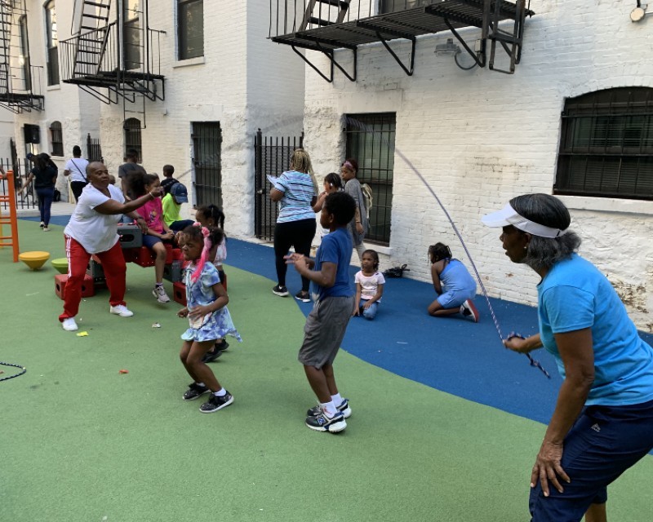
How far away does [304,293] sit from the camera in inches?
279

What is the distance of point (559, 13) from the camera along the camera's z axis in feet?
20.7

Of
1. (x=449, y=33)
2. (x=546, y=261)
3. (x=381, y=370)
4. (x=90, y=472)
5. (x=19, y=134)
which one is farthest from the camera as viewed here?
(x=19, y=134)

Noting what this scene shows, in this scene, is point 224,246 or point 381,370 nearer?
point 381,370

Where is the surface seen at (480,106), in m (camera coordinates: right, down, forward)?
(2.06, -2.07, 7.13)

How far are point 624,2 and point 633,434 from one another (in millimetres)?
5592

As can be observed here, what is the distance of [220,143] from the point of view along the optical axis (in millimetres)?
11781

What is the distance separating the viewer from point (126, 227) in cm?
670

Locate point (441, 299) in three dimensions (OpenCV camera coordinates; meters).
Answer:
(1.39, 0.47, 6.46)

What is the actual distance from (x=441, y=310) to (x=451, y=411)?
253 cm

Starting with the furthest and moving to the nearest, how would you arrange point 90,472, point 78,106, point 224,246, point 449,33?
point 78,106
point 449,33
point 224,246
point 90,472

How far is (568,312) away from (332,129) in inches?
297

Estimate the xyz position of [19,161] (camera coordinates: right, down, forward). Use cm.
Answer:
(-1144, -372, 1984)

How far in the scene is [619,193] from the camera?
6188 millimetres

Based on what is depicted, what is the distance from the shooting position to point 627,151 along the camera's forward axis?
6.10 metres

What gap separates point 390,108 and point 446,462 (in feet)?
19.7

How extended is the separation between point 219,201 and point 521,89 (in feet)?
24.5

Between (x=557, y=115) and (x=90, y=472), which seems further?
(x=557, y=115)

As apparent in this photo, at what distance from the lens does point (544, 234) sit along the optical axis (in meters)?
2.09

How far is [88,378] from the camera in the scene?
14.8 feet

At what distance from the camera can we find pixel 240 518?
2.80 meters

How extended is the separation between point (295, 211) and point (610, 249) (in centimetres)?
381

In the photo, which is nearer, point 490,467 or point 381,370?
point 490,467
